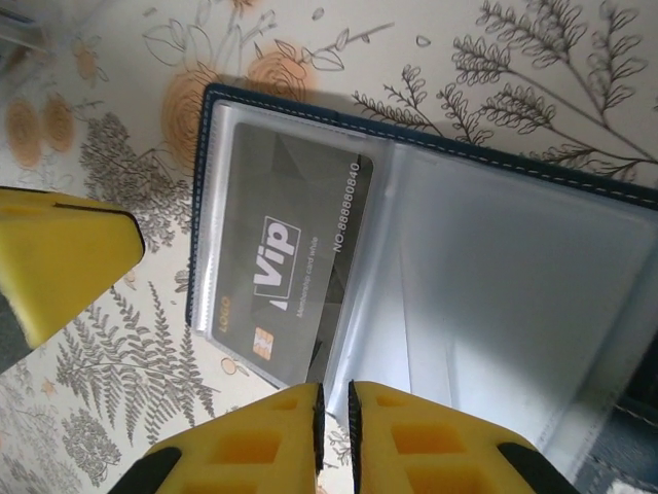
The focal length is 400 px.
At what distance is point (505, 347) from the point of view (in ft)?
0.340

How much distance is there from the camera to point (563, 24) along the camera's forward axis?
9.2 centimetres

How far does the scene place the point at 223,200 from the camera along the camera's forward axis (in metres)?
0.157

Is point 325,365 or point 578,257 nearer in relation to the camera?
point 578,257

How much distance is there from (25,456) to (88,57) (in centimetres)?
33.3

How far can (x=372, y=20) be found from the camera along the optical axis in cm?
11.5

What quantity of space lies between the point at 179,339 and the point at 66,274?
93 mm

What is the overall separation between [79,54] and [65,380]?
205 mm

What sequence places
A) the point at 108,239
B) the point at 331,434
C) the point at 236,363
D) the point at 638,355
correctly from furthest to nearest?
the point at 236,363 > the point at 331,434 > the point at 108,239 > the point at 638,355

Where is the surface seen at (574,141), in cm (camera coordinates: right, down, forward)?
(5.8, -2.5, 9.6)

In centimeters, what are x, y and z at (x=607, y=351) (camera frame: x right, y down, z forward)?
(6.4, 2.4, 9.2)

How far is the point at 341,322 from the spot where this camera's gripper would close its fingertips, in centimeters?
3.8

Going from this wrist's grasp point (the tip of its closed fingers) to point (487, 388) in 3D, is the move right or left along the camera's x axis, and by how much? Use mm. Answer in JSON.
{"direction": "right", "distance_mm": 41}

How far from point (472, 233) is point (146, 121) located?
5.72 inches

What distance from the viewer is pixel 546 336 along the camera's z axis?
99 mm

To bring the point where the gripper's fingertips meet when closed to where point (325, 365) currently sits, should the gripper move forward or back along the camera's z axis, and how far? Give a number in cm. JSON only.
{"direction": "forward", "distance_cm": 4.3}

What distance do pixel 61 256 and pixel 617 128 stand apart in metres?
0.141

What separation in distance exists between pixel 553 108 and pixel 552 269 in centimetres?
3.9

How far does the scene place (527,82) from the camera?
9.8 centimetres

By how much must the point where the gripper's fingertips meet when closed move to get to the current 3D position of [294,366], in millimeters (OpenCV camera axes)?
(-15, 7, 51)

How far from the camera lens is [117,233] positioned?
119 mm

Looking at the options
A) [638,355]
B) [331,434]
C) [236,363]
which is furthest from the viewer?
[236,363]

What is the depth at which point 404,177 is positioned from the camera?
0.383 feet

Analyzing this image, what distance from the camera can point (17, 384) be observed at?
0.312 metres

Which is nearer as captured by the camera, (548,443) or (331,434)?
(548,443)

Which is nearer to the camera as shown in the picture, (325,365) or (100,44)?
(325,365)

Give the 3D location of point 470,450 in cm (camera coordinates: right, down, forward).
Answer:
(2.1, 3.1, 6.0)
